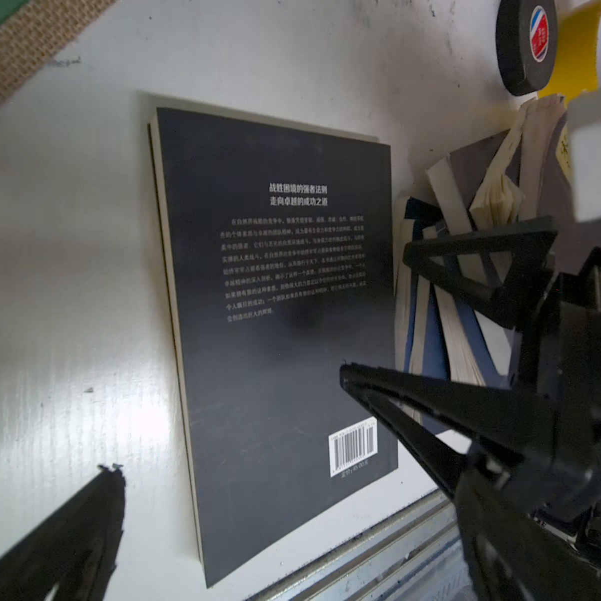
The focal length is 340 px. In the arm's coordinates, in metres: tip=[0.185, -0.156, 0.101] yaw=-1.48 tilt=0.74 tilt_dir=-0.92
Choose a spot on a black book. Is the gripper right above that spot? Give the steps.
Black book: pixel (280, 312)
Spot straight below the gripper: (187, 401)
Gap right in the image ≈ 0.051 m
Gap up in the image ≈ 0.034 m
Image right, in the arm's axes = (cos(yaw), sin(yaw)) = (cos(-1.48), sin(-1.48)) = (0.091, -0.996)
Image up, in the arm's axes = (-sin(yaw), cos(yaw)) = (0.996, 0.091)
Move = gap right × image right + gap up × image up = 0.051 × (0.091, -0.996) + 0.034 × (0.996, 0.091) = (0.039, -0.048) m
New position = tip + move = (0.185, -0.156) + (0.039, -0.048) = (0.224, -0.204) m
Distance to move = √(0.039² + (-0.048)²) = 0.062 m
Lined up (within 0.02 m)? 0.062 ≥ 0.02, so no
